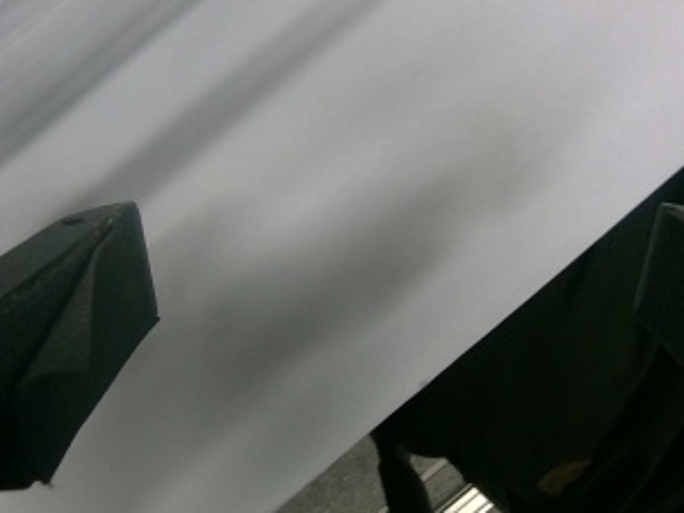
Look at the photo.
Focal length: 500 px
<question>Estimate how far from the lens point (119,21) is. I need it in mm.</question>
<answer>~96 millimetres</answer>
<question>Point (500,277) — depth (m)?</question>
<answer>~0.131 metres</answer>
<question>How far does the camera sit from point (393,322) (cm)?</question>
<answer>~12.8 centimetres</answer>
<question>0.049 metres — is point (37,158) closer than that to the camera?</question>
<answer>no</answer>
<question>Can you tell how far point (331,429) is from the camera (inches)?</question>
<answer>~5.3 inches</answer>
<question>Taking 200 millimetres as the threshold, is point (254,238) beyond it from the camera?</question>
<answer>no</answer>
